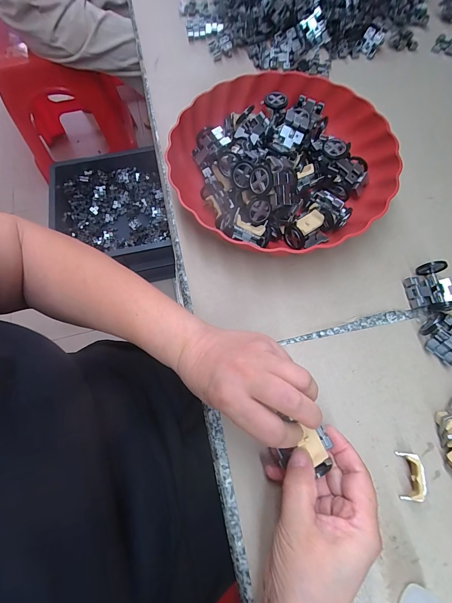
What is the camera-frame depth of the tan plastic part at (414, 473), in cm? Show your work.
Opposite edges: (408, 452), (414, 502)
True span across the view ≈ 4.1 cm
Span in pixels = √((414 − 408)² + (502 − 452)²) = 50 px
Focal length ≈ 300 px
Distance from the camera = focal length × true span ÷ span in pixels = 300 × 4.1 ÷ 50 = 24.6 cm
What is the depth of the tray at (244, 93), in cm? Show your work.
Opposite edges: (165, 161), (402, 161)
True span across the view ≈ 26.8 cm
Span in pixels = 402 − 165 = 237 px
Distance from the camera = focal length × true span ÷ span in pixels = 300 × 26.8 ÷ 237 = 33.9 cm
